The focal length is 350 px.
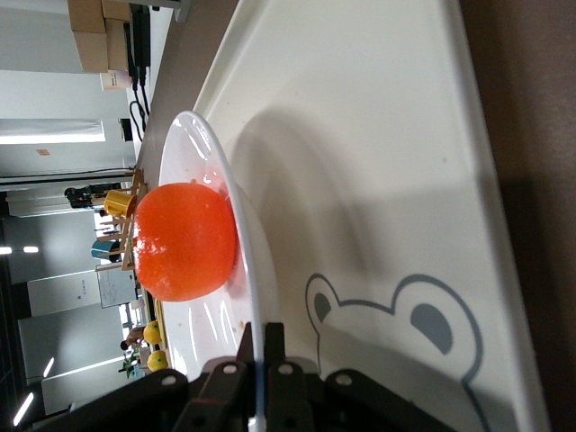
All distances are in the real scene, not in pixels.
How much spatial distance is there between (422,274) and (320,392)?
50 mm

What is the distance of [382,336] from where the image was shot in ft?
0.447

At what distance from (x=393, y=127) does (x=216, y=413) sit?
101 millimetres

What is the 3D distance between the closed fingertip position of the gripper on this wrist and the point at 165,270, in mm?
71

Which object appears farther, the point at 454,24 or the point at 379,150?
the point at 379,150

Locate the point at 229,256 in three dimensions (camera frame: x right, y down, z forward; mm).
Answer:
(-36, 23, 210)

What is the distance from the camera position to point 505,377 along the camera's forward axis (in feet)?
0.302

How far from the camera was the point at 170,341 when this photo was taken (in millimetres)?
283

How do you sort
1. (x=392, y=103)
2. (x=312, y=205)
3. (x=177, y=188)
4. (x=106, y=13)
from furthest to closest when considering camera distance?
1. (x=106, y=13)
2. (x=177, y=188)
3. (x=312, y=205)
4. (x=392, y=103)

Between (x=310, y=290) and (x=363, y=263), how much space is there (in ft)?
0.171

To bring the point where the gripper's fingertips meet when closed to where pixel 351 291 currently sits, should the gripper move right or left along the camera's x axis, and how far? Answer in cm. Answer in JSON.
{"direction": "right", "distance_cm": 3.7}

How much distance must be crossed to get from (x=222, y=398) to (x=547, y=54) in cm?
12.0

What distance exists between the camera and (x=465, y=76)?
88mm

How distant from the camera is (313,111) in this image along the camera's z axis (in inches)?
6.27

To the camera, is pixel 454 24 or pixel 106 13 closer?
pixel 454 24

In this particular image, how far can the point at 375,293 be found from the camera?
0.137 metres

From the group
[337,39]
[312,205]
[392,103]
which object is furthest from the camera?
[312,205]

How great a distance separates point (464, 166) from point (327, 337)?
11.3 cm

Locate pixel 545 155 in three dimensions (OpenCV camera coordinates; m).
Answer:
(0.058, -0.014, 0.078)

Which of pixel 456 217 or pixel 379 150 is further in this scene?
pixel 379 150

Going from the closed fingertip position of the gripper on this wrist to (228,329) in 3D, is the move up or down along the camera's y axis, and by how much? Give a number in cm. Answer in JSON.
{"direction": "down", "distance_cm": 2.1}

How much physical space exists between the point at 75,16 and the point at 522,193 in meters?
0.933

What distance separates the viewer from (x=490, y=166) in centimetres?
8.8

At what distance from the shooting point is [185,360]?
0.896ft

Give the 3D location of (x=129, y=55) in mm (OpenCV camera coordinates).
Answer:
(-360, -362, 770)

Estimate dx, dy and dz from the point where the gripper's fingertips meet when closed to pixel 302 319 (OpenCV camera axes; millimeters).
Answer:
(18, -2, 34)

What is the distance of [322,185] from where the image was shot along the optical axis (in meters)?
0.161
